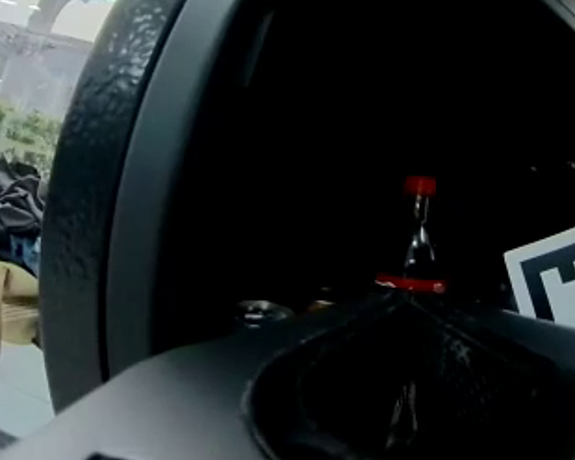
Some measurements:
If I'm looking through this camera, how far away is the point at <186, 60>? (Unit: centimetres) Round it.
About 8 centimetres.
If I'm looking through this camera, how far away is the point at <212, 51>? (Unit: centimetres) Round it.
About 8 centimetres.
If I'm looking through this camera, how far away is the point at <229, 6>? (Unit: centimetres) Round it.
About 8 centimetres.
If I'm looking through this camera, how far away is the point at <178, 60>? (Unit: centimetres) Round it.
About 8 centimetres.
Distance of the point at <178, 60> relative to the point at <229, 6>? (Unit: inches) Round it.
About 1 inch.
